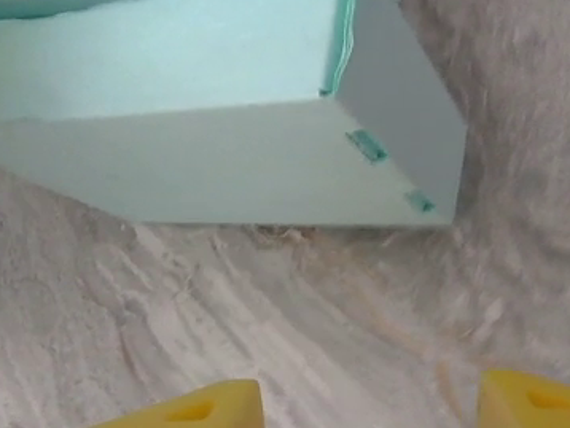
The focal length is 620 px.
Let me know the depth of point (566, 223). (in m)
Maybe 0.22 m.
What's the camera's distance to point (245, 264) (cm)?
Maybe 27 cm.
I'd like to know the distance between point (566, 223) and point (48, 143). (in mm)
Somewhere around 180 mm.
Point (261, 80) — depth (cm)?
15 cm from the camera.
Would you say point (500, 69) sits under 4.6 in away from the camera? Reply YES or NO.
NO
